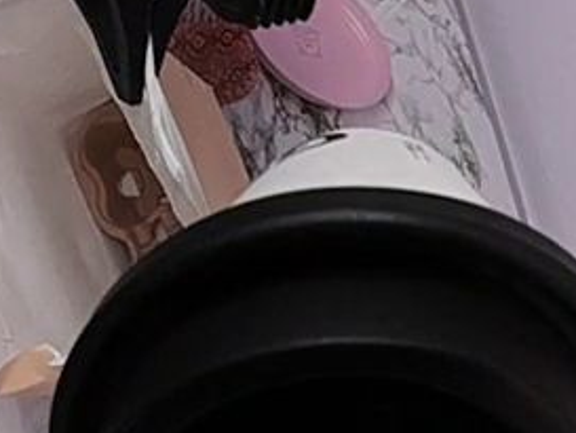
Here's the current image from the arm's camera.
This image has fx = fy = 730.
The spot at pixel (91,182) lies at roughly 459mm from the camera.
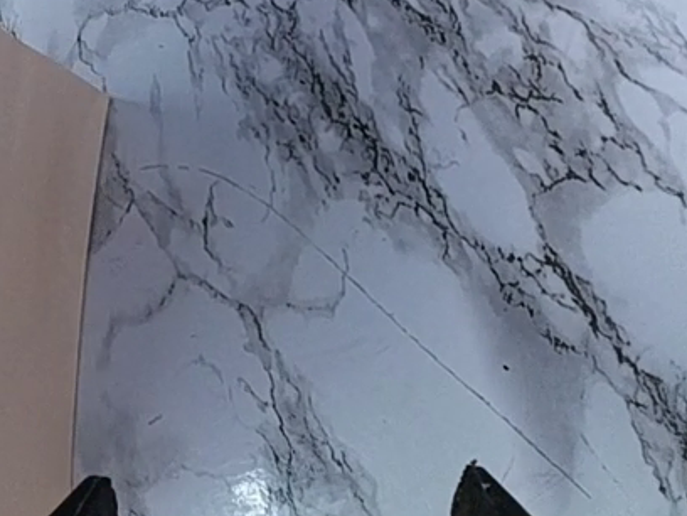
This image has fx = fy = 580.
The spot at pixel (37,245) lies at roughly 201mm from the camera.
